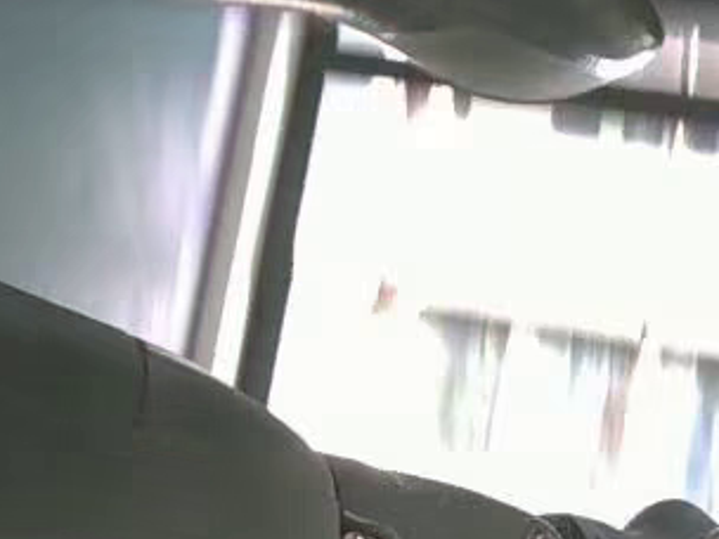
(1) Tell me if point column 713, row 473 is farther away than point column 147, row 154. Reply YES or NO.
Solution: YES
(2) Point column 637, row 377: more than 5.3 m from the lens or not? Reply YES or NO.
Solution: NO
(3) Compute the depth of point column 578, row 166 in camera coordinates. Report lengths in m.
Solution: The camera is separated from point column 578, row 166 by 2.51 m.
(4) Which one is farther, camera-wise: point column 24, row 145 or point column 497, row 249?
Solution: In this photo, of point column 24, row 145 and point column 497, row 249, the more distant one is point column 497, row 249.
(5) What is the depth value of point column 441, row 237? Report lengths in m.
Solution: From where the picture was taken, point column 441, row 237 is about 2.60 m away.
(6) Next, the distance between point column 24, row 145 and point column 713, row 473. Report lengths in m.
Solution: The Euclidean distance from point column 24, row 145 to point column 713, row 473 measures 2.11 m.
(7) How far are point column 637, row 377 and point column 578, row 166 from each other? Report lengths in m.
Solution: Between point column 637, row 377 and point column 578, row 166, the distance is 0.54 m.
